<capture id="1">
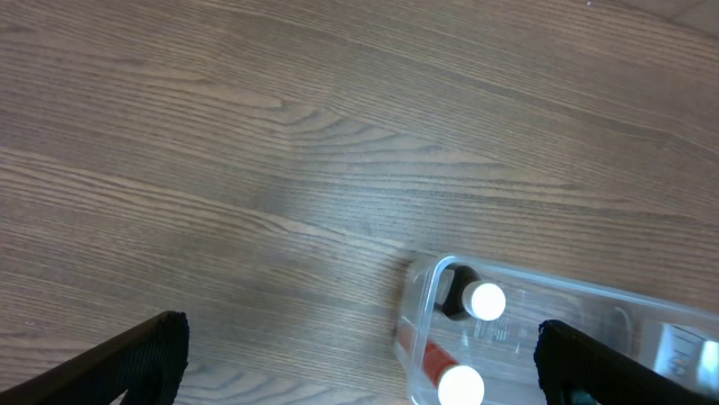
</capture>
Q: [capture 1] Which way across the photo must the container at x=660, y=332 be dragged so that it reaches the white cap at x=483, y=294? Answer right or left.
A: left
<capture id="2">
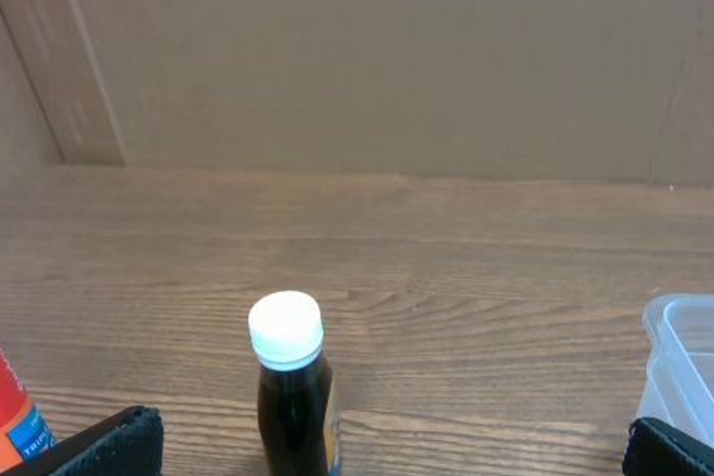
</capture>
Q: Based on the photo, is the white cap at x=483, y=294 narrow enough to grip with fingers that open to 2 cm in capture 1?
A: no
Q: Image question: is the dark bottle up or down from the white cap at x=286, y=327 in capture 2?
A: down
